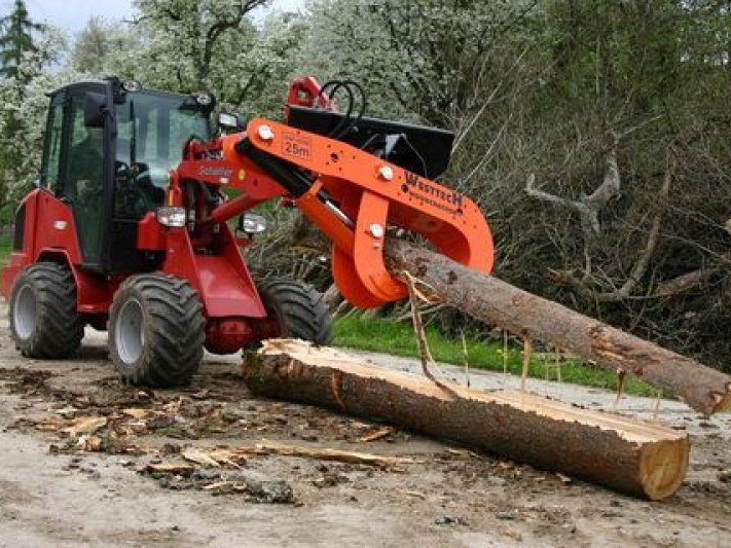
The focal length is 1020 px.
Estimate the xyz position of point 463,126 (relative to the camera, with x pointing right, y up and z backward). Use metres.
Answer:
(1.67, 2.52, -17.49)

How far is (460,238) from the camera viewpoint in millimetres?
7473

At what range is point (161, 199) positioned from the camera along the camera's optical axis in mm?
9700

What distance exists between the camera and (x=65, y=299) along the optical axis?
9914 mm

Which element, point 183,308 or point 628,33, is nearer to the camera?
point 183,308

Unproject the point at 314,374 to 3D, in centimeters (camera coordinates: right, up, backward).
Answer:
(-40, -78, -785)

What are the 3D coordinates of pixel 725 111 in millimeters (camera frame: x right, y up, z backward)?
(4812, 2172, -13668)

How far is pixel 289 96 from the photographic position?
27.6 ft

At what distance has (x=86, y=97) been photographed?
385 inches

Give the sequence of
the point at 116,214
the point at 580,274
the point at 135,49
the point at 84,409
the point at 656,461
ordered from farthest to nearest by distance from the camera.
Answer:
1. the point at 135,49
2. the point at 580,274
3. the point at 116,214
4. the point at 84,409
5. the point at 656,461

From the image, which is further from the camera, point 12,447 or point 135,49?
point 135,49

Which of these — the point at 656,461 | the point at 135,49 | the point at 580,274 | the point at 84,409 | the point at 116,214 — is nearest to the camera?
the point at 656,461

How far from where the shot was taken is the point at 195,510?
4.96 meters

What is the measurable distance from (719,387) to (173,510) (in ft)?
9.21

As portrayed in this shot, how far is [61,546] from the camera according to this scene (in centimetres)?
435

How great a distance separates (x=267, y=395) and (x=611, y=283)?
22.9 ft

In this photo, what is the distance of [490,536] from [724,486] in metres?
2.16

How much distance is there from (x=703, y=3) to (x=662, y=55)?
1.07 metres

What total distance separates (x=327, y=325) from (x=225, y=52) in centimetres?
2039

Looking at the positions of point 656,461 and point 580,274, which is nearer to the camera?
point 656,461

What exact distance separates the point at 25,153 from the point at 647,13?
22.6 m

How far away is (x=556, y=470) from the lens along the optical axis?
242 inches

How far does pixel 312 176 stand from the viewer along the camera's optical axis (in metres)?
7.36
